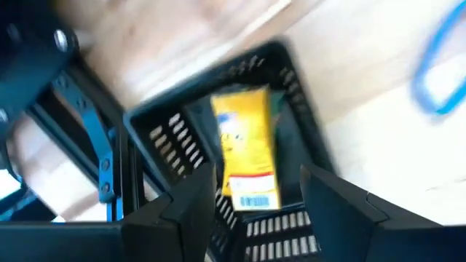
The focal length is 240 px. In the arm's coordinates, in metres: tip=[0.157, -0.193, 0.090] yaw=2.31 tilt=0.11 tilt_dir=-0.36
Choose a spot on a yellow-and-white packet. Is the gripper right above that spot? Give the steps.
Yellow-and-white packet: pixel (246, 145)
Going straight down, the gripper lands at: (257, 130)
Offset right in the image ≈ -0.008 m
Offset up in the image ≈ -0.013 m
Image right, in the arm's axes = (cos(yaw), sin(yaw)) = (cos(2.31), sin(2.31)) = (-0.674, 0.739)
Image up, in the arm's axes = (-sin(yaw), cos(yaw)) = (-0.739, -0.674)
Move = offset right × image right + offset up × image up = -0.008 × (-0.674, 0.739) + (-0.013) × (-0.739, -0.674) = (0.015, 0.003) m
Target = tip + move = (0.157, -0.193) + (0.015, 0.003) = (0.172, -0.190) m
Length of the move = √(0.015² + 0.003²) = 0.015 m
Lined up (within 0.02 m)? 0.015 < 0.02, so yes
